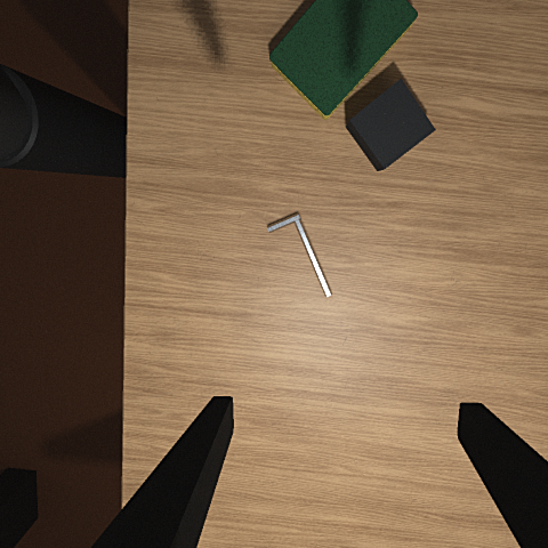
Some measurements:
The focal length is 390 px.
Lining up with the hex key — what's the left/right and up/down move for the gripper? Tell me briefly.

Shift 1.4 cm to the left and 1.3 cm up.

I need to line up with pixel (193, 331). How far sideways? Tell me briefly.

That's 12.9 cm to the left.

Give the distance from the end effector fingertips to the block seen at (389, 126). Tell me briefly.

The gap is 27.1 cm.

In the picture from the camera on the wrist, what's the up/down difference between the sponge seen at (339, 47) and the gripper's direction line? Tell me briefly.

Roughly 18.0 cm up.

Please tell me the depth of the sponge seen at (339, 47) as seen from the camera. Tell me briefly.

It's about 31.8 cm away.

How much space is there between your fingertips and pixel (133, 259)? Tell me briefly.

32.7 cm from the fingertips.

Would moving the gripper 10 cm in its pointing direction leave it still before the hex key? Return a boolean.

true

